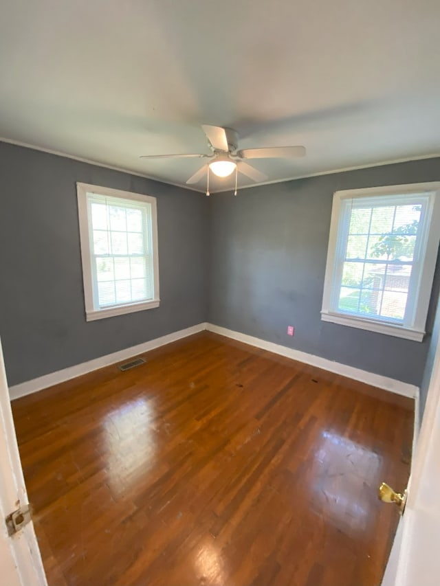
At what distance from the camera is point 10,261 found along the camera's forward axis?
7.30ft

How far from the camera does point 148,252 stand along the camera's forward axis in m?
3.32

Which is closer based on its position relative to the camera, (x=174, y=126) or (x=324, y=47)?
(x=324, y=47)

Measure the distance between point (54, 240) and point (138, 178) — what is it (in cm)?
127

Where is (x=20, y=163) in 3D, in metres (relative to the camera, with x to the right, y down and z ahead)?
(-1.80, -1.17, 2.19)

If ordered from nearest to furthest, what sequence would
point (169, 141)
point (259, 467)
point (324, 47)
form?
point (324, 47) < point (259, 467) < point (169, 141)

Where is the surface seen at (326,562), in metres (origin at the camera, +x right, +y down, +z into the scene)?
(0.52, 1.32, 1.19)

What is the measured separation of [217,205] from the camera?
391 centimetres

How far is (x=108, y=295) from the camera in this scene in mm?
3014

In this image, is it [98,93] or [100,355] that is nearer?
[98,93]

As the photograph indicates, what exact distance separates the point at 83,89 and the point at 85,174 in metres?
1.35

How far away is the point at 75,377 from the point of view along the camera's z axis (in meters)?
2.76

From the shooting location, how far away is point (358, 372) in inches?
111

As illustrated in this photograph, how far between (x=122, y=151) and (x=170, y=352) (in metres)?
2.48

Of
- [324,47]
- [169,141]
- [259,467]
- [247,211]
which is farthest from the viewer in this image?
[247,211]

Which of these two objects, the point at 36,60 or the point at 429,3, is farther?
the point at 36,60

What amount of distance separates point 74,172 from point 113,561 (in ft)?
10.0

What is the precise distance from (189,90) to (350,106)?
1.00 meters

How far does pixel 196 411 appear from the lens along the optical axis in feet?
7.37

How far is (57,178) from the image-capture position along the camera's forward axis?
2.42 meters

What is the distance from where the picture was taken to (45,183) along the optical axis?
2.35m

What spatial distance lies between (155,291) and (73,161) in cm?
175

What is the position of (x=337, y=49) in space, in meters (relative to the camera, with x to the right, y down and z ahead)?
(0.53, -1.10, 1.09)
